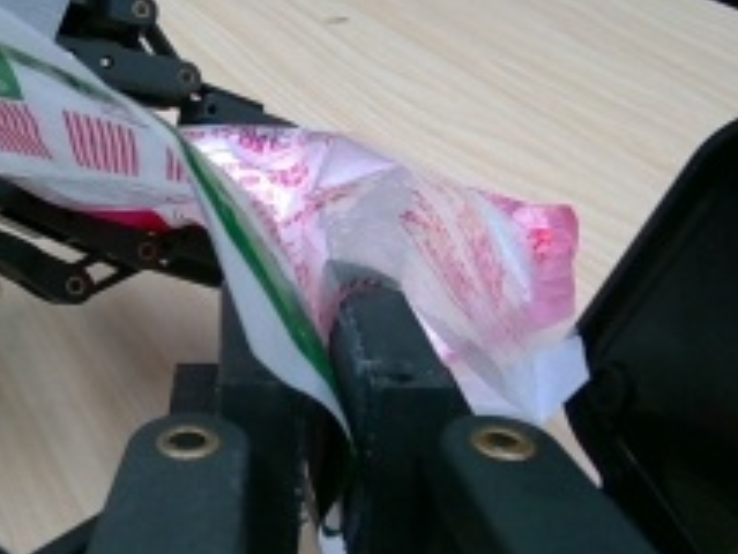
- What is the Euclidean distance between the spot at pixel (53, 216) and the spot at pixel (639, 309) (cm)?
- I'd say 13.9 cm.
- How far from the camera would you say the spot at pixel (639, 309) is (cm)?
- Maybe 14.9 cm.
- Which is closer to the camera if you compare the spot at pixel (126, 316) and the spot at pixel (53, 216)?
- The spot at pixel (53, 216) is nearer.
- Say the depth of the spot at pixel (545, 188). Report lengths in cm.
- The depth is 36.9 cm.
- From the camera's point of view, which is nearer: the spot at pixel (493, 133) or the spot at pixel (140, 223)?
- The spot at pixel (140, 223).
